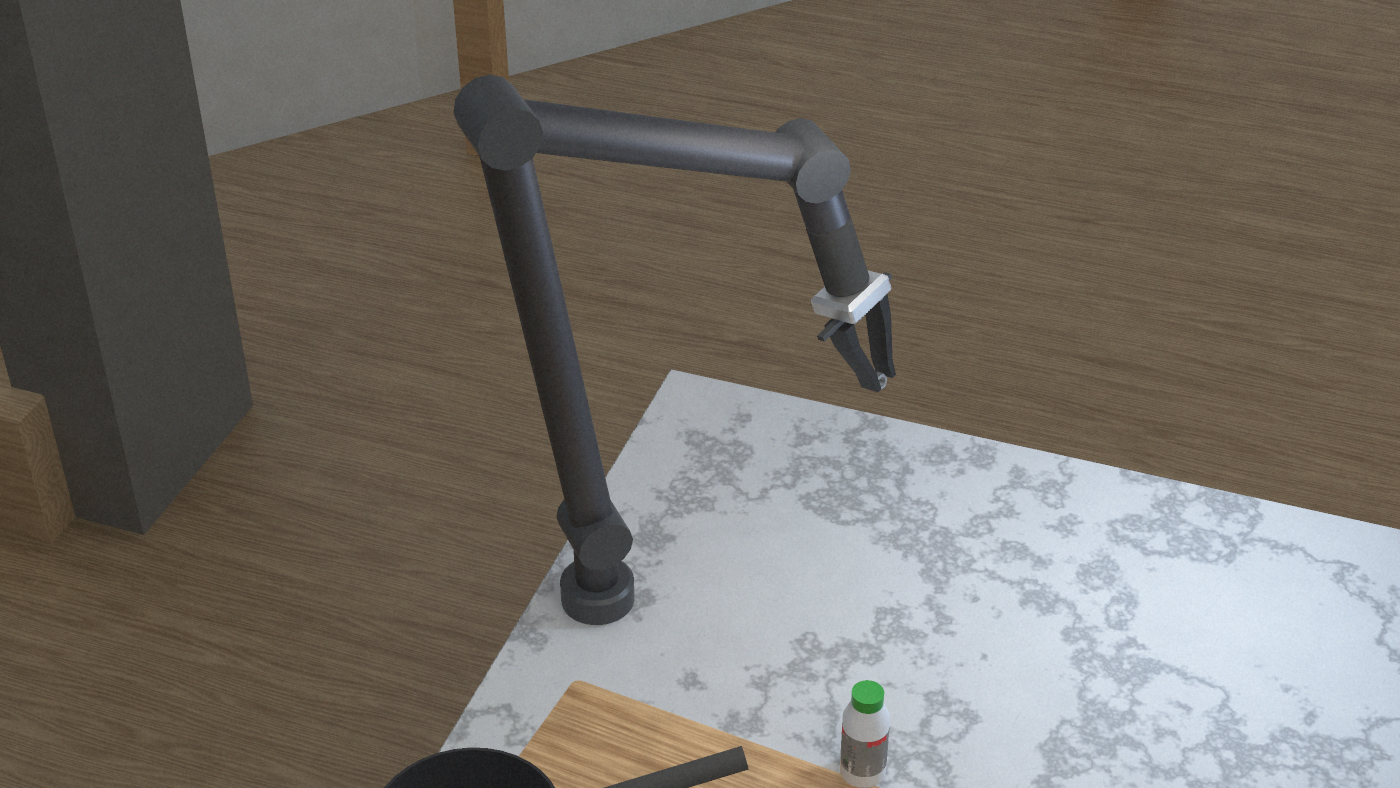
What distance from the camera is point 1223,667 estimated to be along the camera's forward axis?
6.783ft

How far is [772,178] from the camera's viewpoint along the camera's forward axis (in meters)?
1.939

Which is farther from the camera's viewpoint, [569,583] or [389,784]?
[569,583]

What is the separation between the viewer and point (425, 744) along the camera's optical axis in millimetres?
2938

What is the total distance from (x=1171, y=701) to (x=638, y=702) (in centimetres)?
52.4

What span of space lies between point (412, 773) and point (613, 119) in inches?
23.99

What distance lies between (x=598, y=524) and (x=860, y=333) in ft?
5.614

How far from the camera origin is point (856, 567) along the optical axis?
2183mm

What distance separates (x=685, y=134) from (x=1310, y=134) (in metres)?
2.691

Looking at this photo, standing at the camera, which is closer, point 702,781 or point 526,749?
point 702,781

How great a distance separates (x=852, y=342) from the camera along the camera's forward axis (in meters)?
2.063

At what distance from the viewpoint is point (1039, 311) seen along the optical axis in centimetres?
374.2

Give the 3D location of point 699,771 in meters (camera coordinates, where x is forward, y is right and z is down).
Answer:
(1.813, 0.000, 0.331)

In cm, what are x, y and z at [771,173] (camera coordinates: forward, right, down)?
(192.7, 6.7, -20.6)

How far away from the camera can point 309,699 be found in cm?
300.7

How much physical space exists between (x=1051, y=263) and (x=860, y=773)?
2.078 m

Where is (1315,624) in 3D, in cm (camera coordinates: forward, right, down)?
(211.4, 63.0, 23.6)

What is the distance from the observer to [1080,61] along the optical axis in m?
4.450

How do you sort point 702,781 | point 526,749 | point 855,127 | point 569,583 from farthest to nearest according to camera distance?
point 855,127, point 569,583, point 526,749, point 702,781

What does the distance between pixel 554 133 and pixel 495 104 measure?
6.6cm

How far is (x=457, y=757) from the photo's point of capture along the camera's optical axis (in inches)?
73.42

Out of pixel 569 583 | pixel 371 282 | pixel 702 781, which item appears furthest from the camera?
pixel 371 282
